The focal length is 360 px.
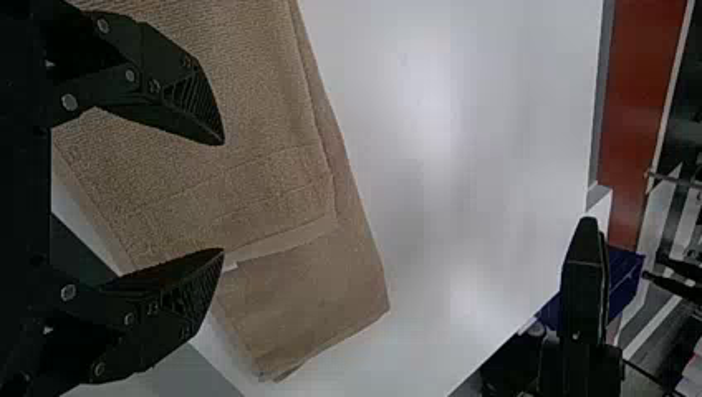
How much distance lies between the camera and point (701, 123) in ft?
10.46

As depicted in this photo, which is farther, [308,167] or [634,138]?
[634,138]

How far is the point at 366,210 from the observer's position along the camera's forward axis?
1.188 ft

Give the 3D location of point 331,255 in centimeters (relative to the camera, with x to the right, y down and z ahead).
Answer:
(-1.9, 5.7, 34.7)

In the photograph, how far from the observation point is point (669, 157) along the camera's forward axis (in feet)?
10.25

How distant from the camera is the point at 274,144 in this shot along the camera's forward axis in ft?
0.89

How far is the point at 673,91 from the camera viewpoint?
105.07 inches

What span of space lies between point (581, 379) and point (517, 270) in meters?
0.31

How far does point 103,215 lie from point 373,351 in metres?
0.34

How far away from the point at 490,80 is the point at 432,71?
8.7cm

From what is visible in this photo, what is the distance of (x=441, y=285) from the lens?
482 millimetres

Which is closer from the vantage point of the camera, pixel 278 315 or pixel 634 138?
pixel 278 315

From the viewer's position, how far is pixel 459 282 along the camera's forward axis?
0.50 m

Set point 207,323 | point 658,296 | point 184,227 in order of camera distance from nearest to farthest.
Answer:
point 184,227
point 207,323
point 658,296

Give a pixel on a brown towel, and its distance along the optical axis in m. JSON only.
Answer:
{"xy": [255, 106], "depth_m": 0.265}

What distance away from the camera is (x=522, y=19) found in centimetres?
37.9

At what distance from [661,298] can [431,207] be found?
648.7cm

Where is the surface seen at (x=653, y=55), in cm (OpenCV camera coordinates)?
(198.1, -93.1, 232.9)
